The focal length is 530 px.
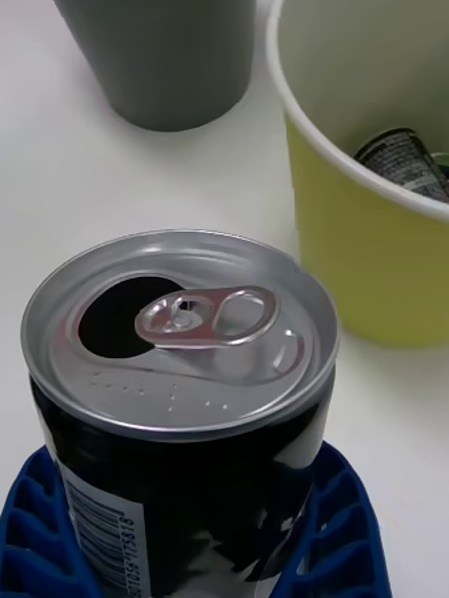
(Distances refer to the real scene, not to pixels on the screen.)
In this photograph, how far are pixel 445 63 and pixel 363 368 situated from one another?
0.724 ft

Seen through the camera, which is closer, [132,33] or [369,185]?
[369,185]

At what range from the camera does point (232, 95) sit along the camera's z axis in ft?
1.622

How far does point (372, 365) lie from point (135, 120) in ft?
1.033

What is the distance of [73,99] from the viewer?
531 mm

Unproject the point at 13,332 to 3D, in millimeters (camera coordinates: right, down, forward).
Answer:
(-176, 28, 427)

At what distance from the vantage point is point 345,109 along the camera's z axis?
368 mm

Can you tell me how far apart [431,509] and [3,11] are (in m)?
0.674

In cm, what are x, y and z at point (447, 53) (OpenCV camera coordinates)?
(14.7, -16.3, 35.0)

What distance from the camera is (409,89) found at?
1.236 feet

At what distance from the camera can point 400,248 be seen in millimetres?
240

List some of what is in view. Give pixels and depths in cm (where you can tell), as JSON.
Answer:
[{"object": "can", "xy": [181, 433]}, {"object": "green bin", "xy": [401, 260], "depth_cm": 25.2}, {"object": "gray bin", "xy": [155, 7], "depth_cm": 36.2}]

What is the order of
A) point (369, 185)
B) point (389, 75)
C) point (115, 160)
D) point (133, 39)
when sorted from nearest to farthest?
point (369, 185)
point (389, 75)
point (133, 39)
point (115, 160)

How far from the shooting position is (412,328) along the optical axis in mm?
352

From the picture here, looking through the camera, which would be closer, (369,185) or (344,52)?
(369,185)

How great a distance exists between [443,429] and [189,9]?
0.352 m

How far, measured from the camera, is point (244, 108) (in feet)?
1.662

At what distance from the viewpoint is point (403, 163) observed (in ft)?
1.198
